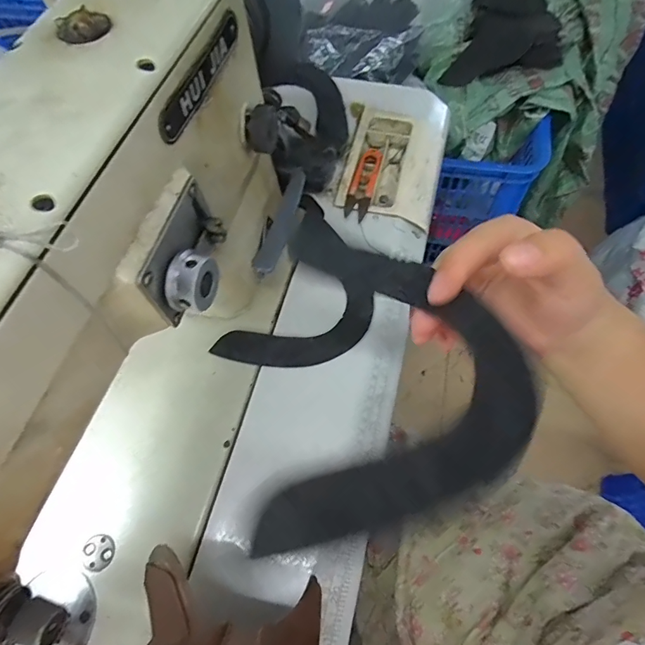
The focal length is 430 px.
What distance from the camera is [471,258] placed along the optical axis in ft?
0.713

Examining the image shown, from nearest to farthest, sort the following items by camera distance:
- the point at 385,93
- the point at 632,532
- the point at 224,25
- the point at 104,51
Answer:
the point at 104,51 < the point at 224,25 < the point at 632,532 < the point at 385,93

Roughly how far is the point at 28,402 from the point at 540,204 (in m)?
0.853

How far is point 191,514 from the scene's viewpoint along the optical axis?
1.139ft

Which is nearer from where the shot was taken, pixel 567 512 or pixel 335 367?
pixel 335 367

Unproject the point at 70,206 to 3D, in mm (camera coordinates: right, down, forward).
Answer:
(-112, -51, 191)

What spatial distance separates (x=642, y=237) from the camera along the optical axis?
2.792 feet

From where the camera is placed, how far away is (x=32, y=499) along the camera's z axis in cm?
22.0

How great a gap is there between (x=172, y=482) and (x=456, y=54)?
73.0cm

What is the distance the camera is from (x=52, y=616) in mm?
206

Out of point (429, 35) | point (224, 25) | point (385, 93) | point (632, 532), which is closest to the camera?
point (224, 25)

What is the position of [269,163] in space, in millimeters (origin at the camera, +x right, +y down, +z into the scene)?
(-50, -152, 412)

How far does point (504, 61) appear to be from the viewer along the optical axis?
664mm

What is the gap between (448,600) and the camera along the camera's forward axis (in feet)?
1.377

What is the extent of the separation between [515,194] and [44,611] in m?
0.739

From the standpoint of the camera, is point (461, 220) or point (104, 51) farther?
point (461, 220)

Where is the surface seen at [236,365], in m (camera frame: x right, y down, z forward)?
(-0.078, 0.039, 0.393)

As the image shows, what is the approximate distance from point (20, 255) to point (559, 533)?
0.493 meters

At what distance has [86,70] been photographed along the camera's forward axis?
8.59 inches

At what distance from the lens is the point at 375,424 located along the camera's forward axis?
0.377 m

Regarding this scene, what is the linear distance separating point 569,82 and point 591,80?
62 mm

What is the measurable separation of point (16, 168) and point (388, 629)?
49.7 cm

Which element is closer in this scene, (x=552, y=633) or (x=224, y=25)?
(x=224, y=25)
